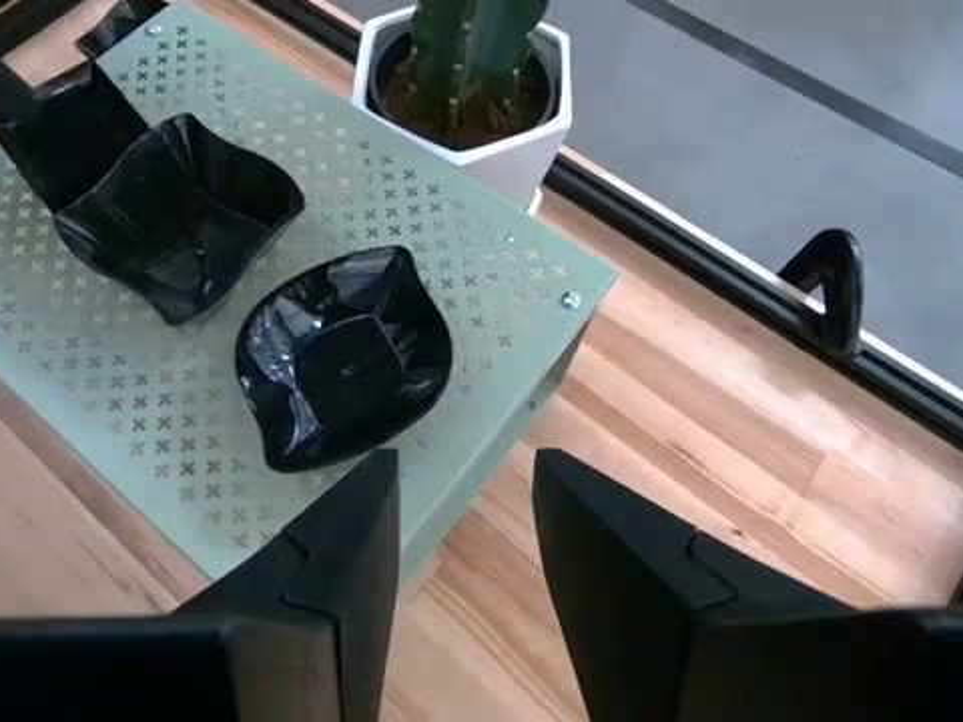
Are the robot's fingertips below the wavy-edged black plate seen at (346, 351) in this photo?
Yes.

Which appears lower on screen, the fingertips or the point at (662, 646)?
The point at (662, 646).

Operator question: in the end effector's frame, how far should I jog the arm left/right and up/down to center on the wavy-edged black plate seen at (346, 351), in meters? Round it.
0.04 m to the left, 0.04 m down.

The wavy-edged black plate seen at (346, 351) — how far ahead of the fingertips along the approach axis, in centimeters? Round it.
16 cm.

